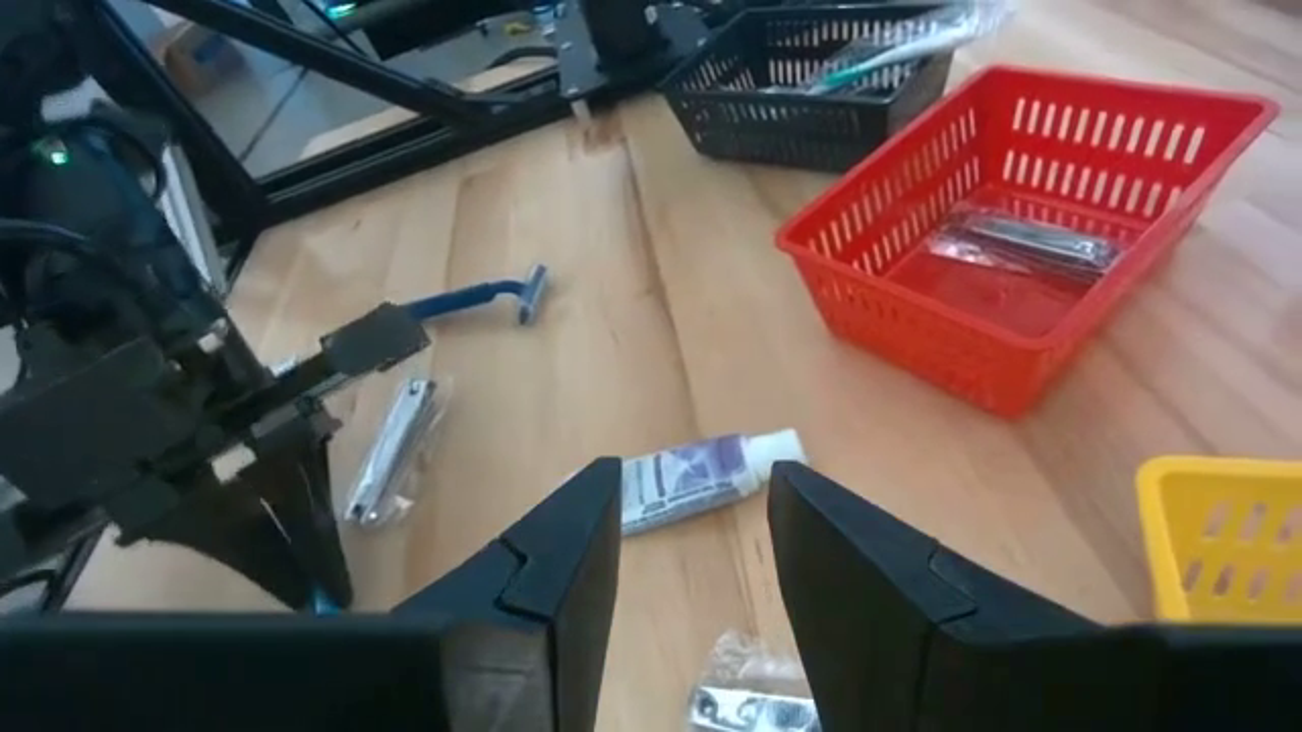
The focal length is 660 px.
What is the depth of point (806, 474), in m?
0.10
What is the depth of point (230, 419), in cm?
24.7
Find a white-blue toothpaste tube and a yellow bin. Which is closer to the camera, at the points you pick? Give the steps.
White-blue toothpaste tube: at (688, 478), depth ≈ 25.0 cm
Yellow bin: at (1217, 501), depth ≈ 16.0 cm
Depths: 16.0 < 25.0
Answer: yellow bin
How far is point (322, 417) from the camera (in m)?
0.26
